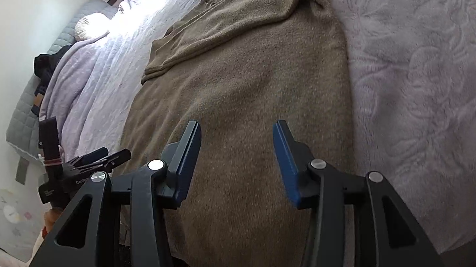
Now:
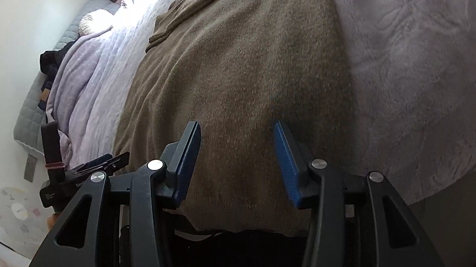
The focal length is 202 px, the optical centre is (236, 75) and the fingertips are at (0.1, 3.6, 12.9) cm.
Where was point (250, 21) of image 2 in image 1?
[257, 103]
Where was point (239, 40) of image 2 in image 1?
[243, 126]
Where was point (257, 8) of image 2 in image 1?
[265, 87]
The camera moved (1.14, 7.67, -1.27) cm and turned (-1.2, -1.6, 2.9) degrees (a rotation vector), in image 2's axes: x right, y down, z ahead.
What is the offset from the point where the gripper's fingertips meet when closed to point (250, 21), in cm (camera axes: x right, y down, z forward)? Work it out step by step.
Same point in image 1: (257, 103)
Lens distortion: small
Without the rotation = (257, 103) rotated by (1.2, 1.6, -2.9) degrees = (264, 98)
Disparity in y = 98 - 21 = 77 px
Pixels from centre = 98 - 75 = 23 px
Depth = (focal length * move down - pixels from centre * move ahead) / disparity = (202 * 7.67 - 23 * (-1.27)) / 77 = (1549.34 - (-29.21)) / 77 = 1578.55 / 77 = 20.5 cm
Right of the camera: about 1.5 cm
Down from the camera: about -5.7 cm
Offset = (right, down, depth) - fingertips = (1.5, -5.7, 20.5) - (0.1, 3.6, 12.9) = (1.4, -9.3, 7.6) cm
Is that point where the fingertips would close? no
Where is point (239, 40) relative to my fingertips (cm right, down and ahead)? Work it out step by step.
Same point in image 1: (243, 126)
Lens distortion: small
Without the rotation = (243, 126) rotated by (1.2, 1.6, -2.9) degrees = (251, 121)
Disparity in y = 121 - 40 = 81 px
Pixels from centre = 121 - 75 = 46 px
Depth = (focal length * move down - pixels from centre * move ahead) / disparity = (202 * 7.67 - 46 * (-1.27)) / 81 = (1549.34 - (-58.42)) / 81 = 1607.76 / 81 = 19.8 cm
Right of the camera = (x - centre x) * depth / focal length = (239 - 236) * 19.8 / 202 = 0.3 cm
Down from the camera = (y - centre y) * depth / focal length = (40 - 75) * 19.8 / 202 = -3.4 cm
Offset = (right, down, depth) - fingertips = (0.3, -3.4, 19.8) - (0.1, 3.6, 12.9) = (0.2, -7.0, 6.9) cm
Is that point where the fingertips would close? no
